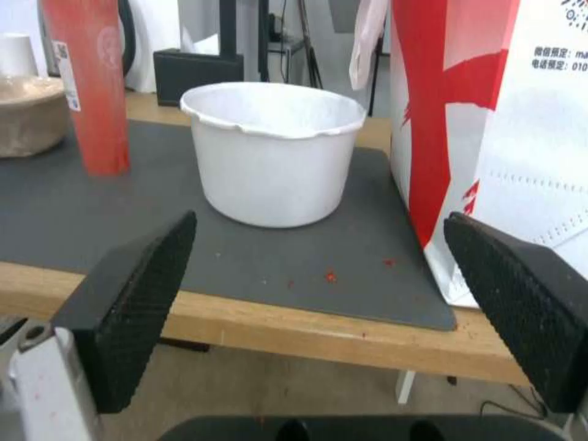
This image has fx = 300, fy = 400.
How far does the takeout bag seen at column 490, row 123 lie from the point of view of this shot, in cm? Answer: 20.4
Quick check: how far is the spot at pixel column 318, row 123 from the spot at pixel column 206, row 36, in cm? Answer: 64.4
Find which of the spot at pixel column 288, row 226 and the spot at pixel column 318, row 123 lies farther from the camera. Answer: spot at pixel column 318, row 123
